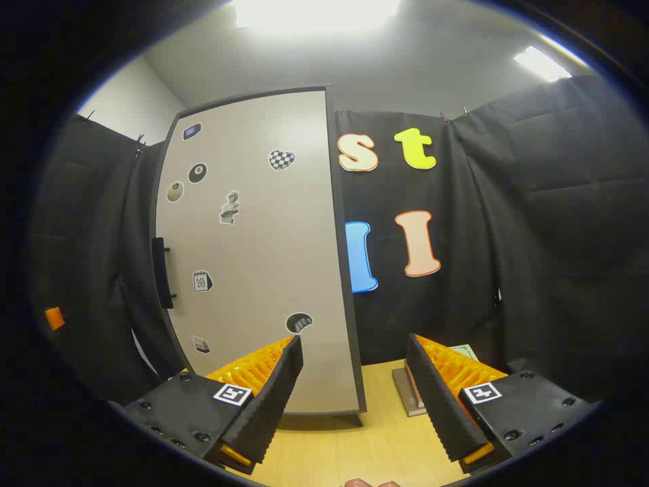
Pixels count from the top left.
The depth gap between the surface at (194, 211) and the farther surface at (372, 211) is 63.7 cm.
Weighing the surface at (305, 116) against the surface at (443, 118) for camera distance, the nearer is the surface at (305, 116).
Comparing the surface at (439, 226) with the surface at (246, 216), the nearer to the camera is the surface at (246, 216).
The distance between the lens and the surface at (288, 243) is 34.5 cm.
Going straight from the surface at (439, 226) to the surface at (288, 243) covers 85.4 cm.
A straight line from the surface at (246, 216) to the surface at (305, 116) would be 24.7 cm long.
